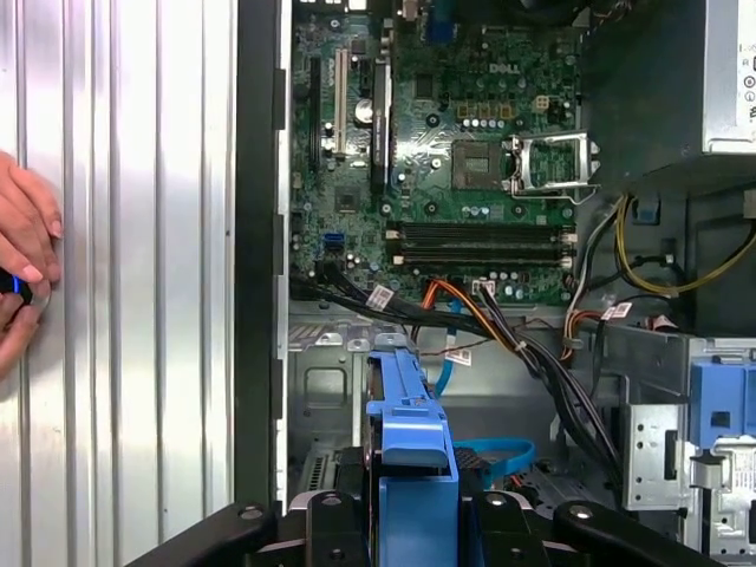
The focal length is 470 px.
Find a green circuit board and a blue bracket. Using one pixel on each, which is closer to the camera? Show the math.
Green circuit board: pixel (491, 85), depth ≈ 40.2 cm
Blue bracket: pixel (418, 487), depth ≈ 12.4 cm
Comparison: 12.4 < 40.2
Closer to the camera: blue bracket
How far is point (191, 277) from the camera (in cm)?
41.5
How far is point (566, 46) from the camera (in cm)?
40.4
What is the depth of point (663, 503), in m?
0.265
